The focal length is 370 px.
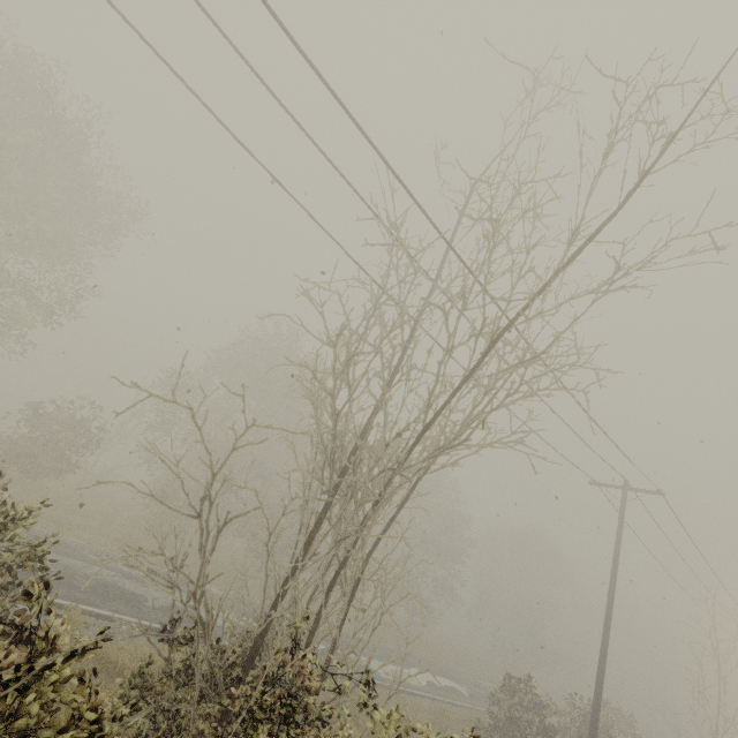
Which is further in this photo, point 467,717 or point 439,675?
point 439,675

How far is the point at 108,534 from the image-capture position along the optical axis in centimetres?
1995

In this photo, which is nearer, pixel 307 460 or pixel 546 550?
pixel 307 460

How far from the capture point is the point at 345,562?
667 cm

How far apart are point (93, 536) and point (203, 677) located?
17.3 m

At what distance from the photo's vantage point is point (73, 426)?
71.2ft

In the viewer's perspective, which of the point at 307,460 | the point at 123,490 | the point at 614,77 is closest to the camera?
the point at 614,77

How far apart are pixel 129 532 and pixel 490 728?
21418 mm

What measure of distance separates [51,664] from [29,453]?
24.7m

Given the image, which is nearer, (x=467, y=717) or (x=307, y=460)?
(x=307, y=460)

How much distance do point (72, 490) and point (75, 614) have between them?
2047 cm

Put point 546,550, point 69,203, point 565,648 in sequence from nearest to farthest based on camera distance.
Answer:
point 69,203
point 546,550
point 565,648

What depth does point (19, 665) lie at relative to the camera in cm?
318

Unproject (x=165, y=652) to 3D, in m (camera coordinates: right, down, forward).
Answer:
(-5.86, 8.15, 10.62)

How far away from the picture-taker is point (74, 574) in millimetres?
12344

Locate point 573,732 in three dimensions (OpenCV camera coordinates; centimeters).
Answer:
(967, 1719, 1744)

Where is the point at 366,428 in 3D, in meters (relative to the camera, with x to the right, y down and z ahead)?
(-0.06, 1.33, 8.26)

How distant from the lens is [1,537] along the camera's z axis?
6637mm

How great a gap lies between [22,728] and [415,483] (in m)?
6.54

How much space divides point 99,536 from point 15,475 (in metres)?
8.22
